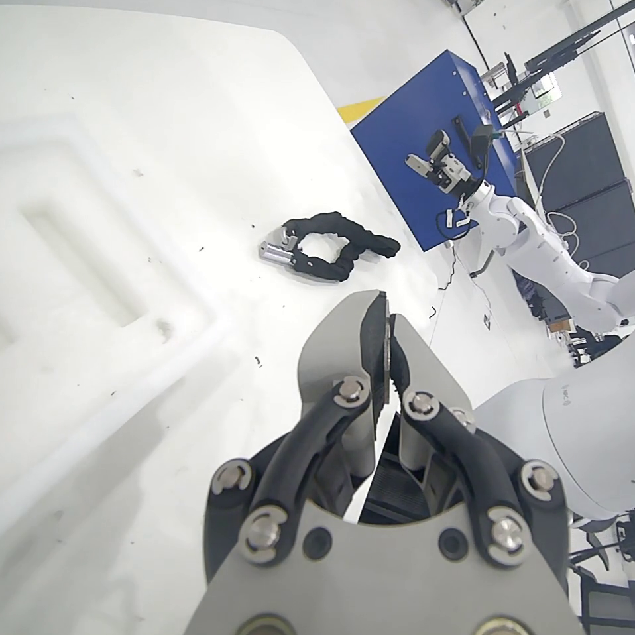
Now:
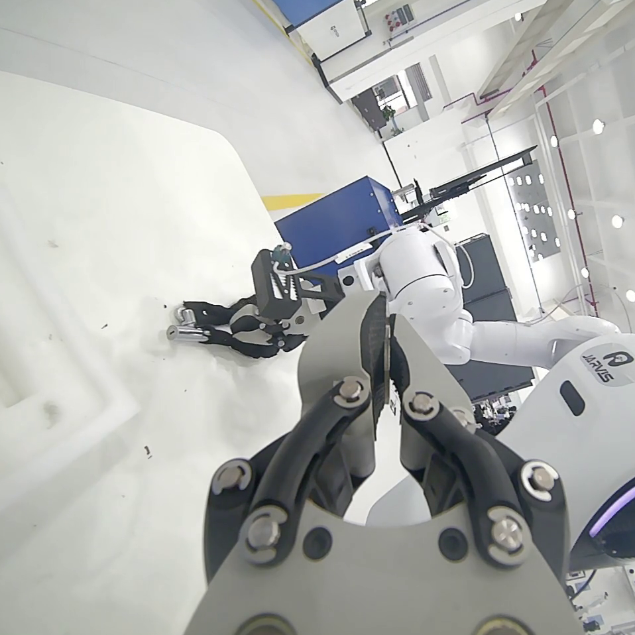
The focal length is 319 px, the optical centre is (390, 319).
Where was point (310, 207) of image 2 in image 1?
[385, 104]
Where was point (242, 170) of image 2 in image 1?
[308, 71]
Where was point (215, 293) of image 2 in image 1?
[300, 207]
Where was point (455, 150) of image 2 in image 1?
[555, 9]
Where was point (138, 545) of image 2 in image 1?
[259, 441]
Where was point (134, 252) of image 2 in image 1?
[215, 173]
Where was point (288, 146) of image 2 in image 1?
[355, 44]
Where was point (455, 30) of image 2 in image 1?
out of view
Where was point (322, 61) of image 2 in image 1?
out of view
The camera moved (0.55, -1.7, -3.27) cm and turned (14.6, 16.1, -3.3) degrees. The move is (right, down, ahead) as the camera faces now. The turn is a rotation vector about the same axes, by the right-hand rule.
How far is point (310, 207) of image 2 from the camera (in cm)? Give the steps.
Same point in image 1: (385, 104)
Lens distortion: small
Corrected for the turn = (385, 104) rotated by (-14.6, -16.1, 3.3) degrees = (308, 199)
Parallax in y = 199 − 207 = -8 px, too small to triangulate
Depth ≈ 91.6 cm
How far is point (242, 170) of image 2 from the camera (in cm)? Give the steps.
Same point in image 1: (308, 71)
Lens distortion: too large to triangulate
Depth ≈ 65.7 cm
